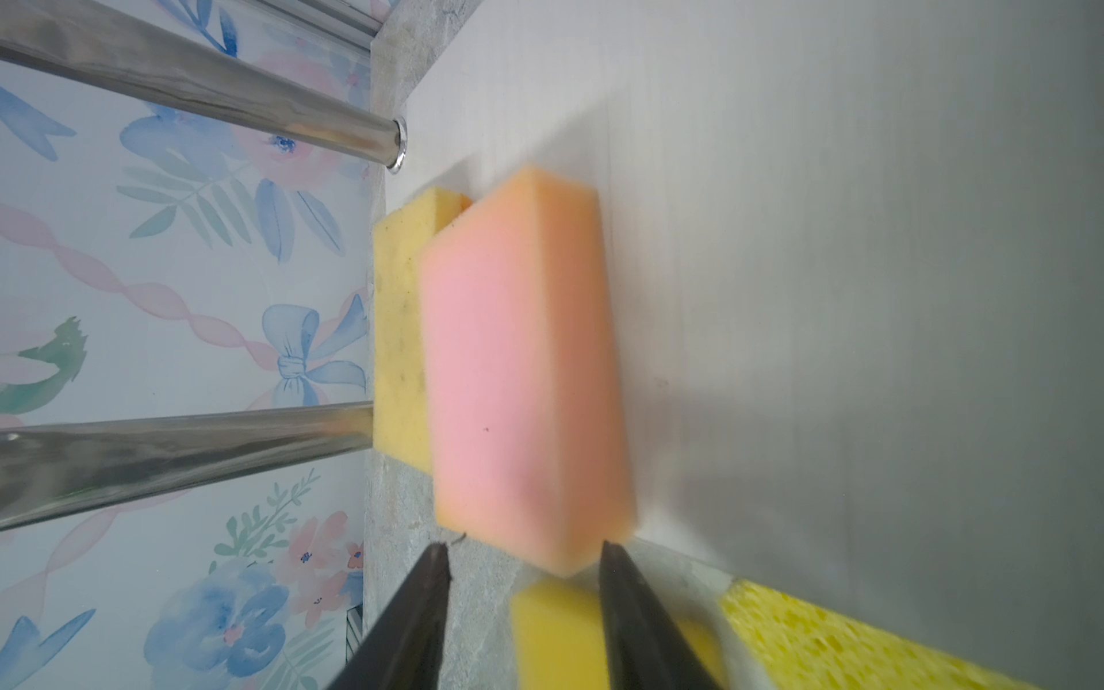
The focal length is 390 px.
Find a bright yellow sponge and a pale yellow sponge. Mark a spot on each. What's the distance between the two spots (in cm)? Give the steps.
Bright yellow sponge: pixel (554, 612), depth ≈ 20.2 cm
Pale yellow sponge: pixel (408, 228), depth ≈ 17.9 cm
Gap in the image plane ≈ 19.4 cm
Depth gap = 20.2 − 17.9 = 2.3 cm
Distance = √(gap in the image plane² + depth gap²) = √(19.4² + 2.3²) = 19.5 cm
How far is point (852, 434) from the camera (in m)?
0.075
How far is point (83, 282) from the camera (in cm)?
36.1
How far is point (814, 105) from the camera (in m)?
0.079
